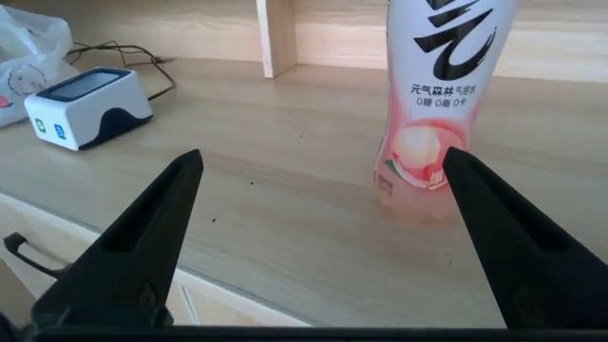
1. What's the camera depth reading for the point at (550, 50)?
(1) 31.5 centimetres
(2) 44.7 centimetres
(2) 44.7 centimetres
2. What's the camera depth reading for the point at (331, 55)?
(1) 60.1 centimetres
(2) 34.7 centimetres
(3) 104.1 centimetres
(1) 60.1 centimetres
3. What's the camera depth reading for the point at (357, 17)?
(1) 27.5 centimetres
(2) 53.8 centimetres
(2) 53.8 centimetres
4. What's the camera depth reading for the point at (395, 299)?
(1) 33.4 centimetres
(2) 10.1 centimetres
(3) 18.4 centimetres
(3) 18.4 centimetres
5. What's the camera depth reading for the point at (484, 159)?
(1) 30.3 centimetres
(2) 21.3 centimetres
(1) 30.3 centimetres
